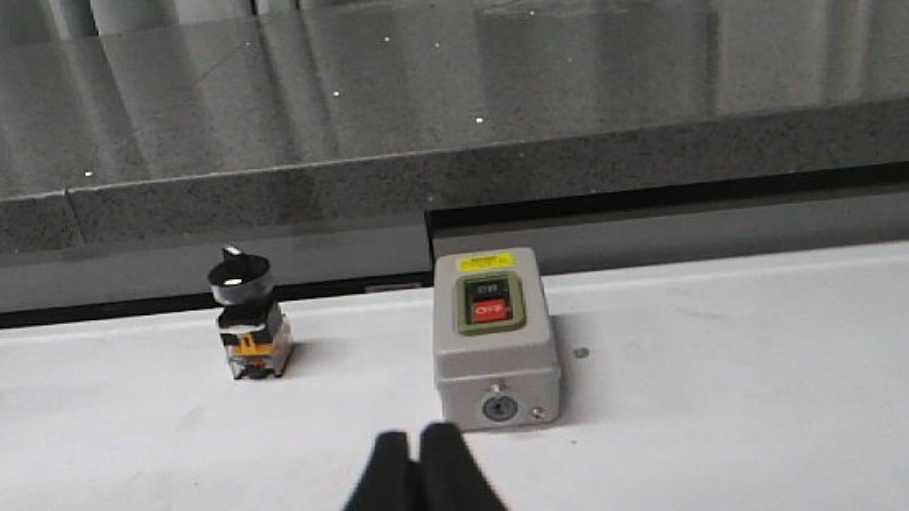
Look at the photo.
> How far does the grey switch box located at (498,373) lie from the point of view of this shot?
About 14.8 inches from the camera.
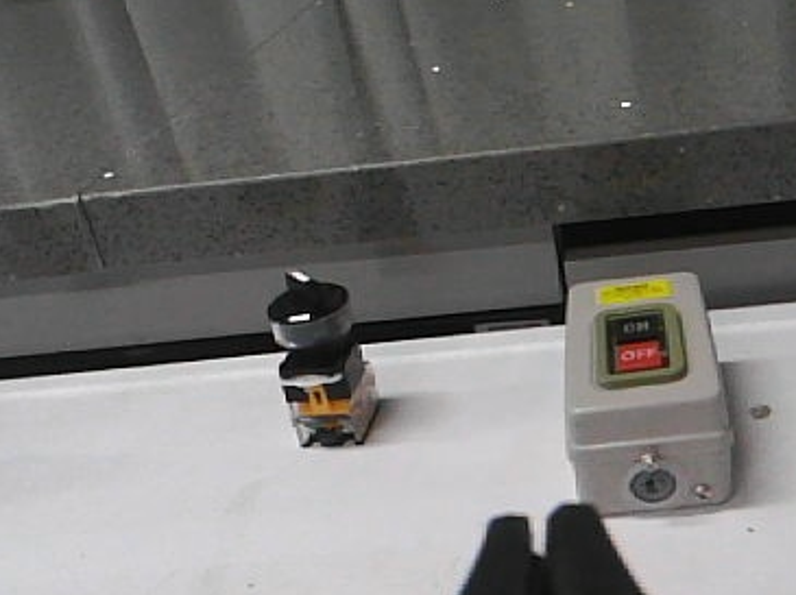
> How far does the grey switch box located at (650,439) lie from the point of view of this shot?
About 14.8 inches from the camera.
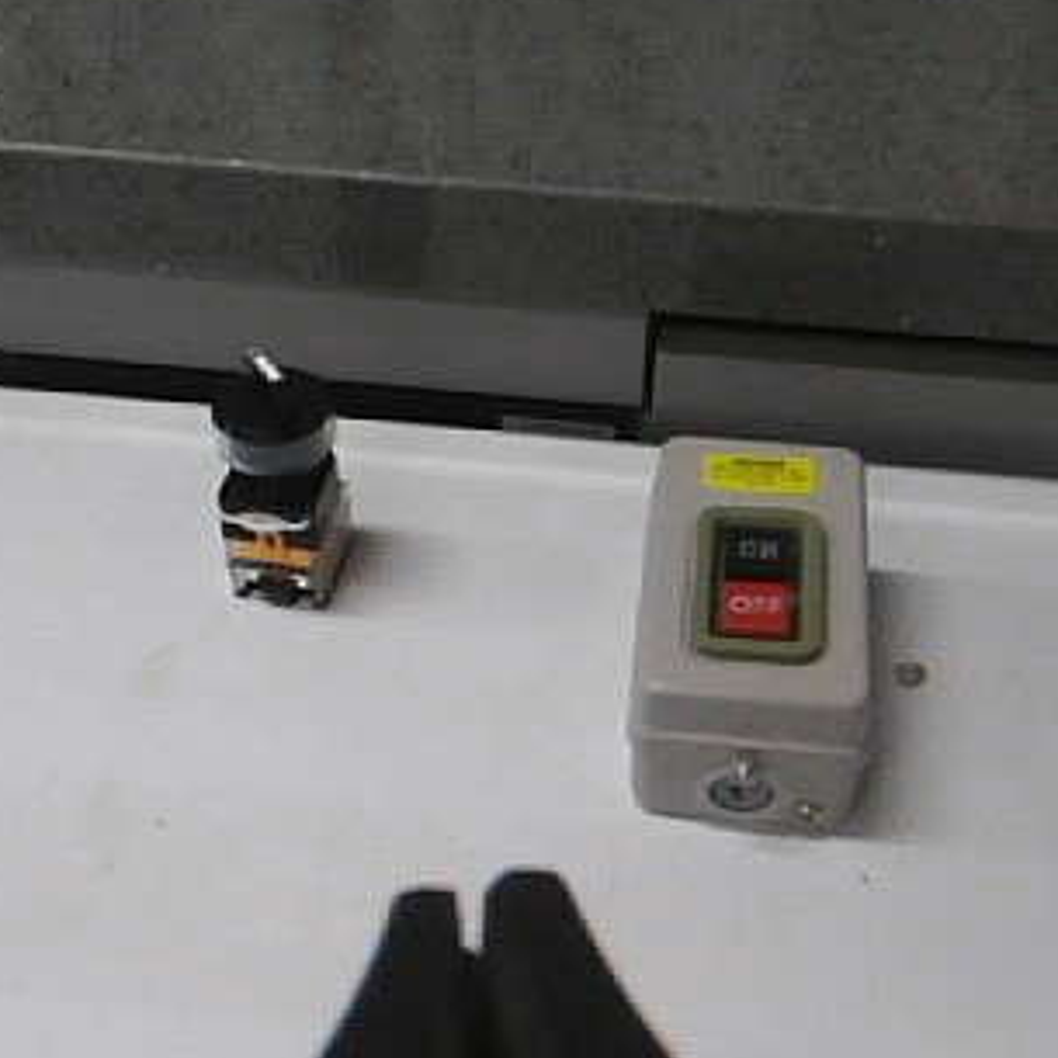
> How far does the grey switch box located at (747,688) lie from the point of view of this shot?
About 16.2 inches from the camera.
